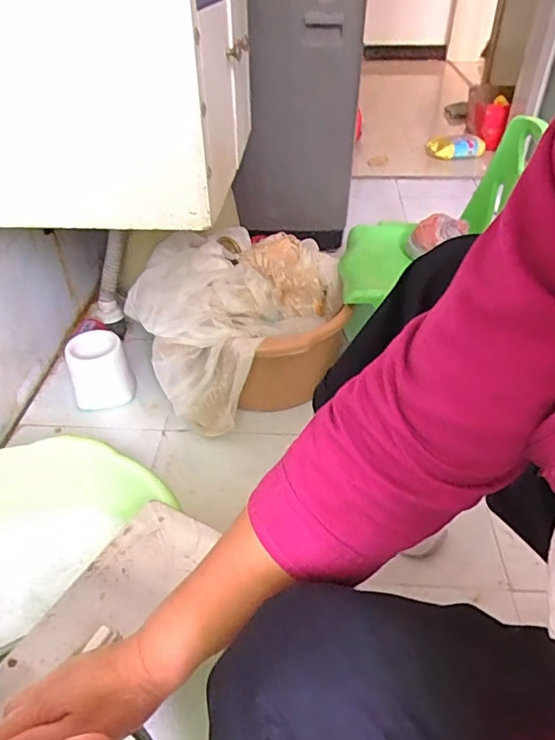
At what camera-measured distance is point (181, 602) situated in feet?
1.218

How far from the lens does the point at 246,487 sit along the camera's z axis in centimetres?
92.6

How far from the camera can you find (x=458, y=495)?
0.309 metres

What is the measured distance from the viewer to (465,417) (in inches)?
11.04

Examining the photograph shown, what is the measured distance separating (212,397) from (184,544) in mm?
374

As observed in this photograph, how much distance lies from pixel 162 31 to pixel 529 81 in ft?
5.108

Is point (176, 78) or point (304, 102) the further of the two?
point (304, 102)

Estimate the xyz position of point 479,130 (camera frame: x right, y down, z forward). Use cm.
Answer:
(80.3, -95.4, 210.1)

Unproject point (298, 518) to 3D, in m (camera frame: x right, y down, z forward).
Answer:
(0.013, 0.094, 0.333)

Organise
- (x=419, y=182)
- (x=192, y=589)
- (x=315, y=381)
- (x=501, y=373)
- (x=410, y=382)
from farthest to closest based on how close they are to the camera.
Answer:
(x=419, y=182)
(x=315, y=381)
(x=192, y=589)
(x=410, y=382)
(x=501, y=373)

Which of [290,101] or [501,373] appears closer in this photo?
[501,373]

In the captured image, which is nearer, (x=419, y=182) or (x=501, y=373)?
(x=501, y=373)

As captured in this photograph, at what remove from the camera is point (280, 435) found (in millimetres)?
1029

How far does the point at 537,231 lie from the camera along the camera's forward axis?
0.761 feet

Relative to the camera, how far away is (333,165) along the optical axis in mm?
1451

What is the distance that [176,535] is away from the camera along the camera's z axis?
646 mm

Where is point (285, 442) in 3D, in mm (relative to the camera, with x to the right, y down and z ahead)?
(15, 140, 1023)

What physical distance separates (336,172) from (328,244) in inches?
8.28

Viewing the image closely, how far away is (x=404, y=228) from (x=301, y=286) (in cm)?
29.1

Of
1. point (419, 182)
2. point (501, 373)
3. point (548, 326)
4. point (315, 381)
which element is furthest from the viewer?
point (419, 182)

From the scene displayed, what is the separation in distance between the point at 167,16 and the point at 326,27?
0.548 m

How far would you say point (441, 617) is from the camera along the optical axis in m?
0.330

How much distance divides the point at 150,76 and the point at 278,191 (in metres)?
0.523
